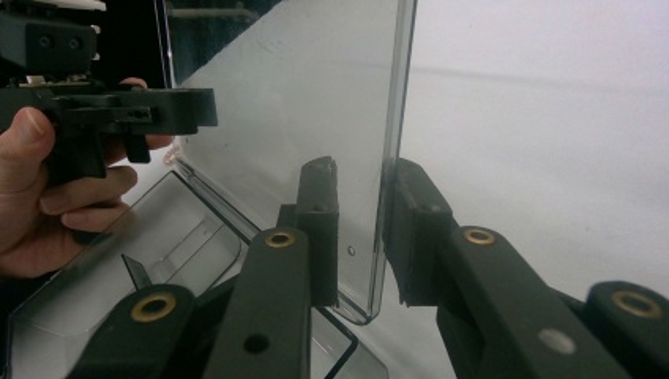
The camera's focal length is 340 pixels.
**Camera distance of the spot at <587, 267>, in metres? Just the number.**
0.128

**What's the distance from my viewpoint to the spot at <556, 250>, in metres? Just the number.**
0.136

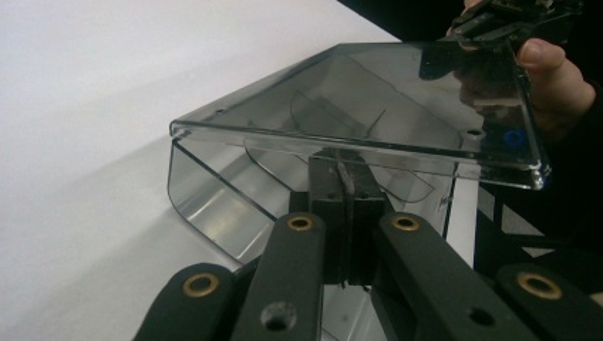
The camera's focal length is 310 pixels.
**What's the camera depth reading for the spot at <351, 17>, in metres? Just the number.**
0.506

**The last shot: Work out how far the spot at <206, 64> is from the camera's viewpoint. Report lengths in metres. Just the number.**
0.252

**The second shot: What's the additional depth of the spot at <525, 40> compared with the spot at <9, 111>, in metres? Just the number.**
0.076

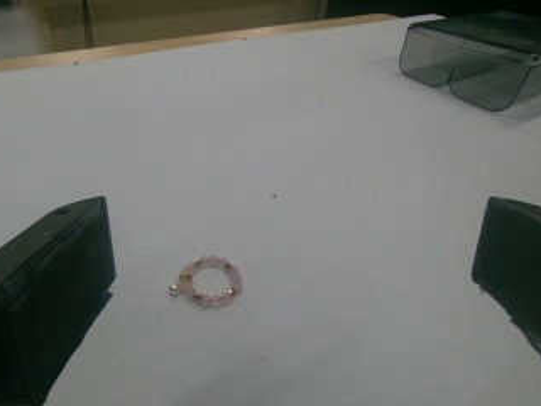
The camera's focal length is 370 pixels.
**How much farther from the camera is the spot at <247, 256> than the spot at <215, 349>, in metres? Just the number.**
0.039

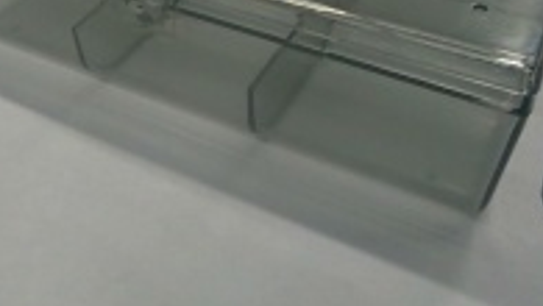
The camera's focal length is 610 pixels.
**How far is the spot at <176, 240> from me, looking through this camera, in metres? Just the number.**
0.155

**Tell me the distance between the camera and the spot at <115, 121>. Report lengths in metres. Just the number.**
0.183

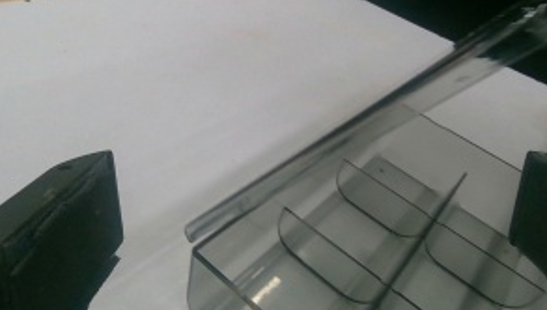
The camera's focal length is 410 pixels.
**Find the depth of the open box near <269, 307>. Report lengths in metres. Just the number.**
0.184

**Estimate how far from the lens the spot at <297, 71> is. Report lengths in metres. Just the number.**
0.366

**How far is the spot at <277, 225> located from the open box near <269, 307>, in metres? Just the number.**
0.050

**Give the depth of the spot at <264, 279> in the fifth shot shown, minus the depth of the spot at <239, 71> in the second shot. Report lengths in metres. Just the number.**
-0.068

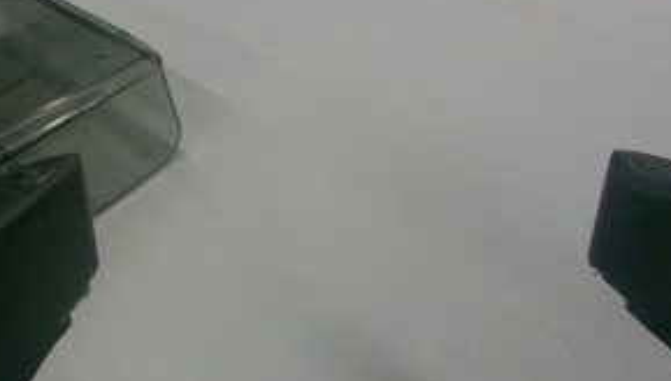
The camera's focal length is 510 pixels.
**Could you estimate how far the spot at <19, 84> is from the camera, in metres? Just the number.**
0.261

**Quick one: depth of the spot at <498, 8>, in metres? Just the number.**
0.288

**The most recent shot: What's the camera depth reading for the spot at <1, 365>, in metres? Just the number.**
0.062

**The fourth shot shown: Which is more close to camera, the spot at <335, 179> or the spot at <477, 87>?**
spot at <477, 87>

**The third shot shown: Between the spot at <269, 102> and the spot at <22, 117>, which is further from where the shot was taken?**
spot at <269, 102>

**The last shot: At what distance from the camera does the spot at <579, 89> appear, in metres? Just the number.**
0.236

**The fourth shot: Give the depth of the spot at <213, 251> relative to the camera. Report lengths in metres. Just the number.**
0.154

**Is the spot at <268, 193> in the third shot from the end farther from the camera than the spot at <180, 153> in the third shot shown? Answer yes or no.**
no

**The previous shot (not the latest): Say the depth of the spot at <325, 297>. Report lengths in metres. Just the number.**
0.194

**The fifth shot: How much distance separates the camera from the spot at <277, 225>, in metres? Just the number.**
0.222

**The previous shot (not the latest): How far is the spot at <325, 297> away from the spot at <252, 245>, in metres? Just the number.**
0.044

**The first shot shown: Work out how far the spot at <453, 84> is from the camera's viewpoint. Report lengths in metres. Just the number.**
0.231

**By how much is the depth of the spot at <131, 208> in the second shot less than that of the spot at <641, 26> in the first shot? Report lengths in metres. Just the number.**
0.047

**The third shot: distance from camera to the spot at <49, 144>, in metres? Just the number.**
0.241

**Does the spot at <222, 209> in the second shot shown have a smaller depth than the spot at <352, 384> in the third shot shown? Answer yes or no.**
no

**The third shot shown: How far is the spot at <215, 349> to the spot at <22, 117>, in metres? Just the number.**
0.242

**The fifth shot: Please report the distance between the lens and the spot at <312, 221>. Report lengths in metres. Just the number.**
0.231

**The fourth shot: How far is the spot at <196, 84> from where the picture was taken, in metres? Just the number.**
0.180

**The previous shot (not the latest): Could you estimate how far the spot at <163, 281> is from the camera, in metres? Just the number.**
0.182

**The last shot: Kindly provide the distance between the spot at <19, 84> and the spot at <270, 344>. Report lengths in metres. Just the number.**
0.210

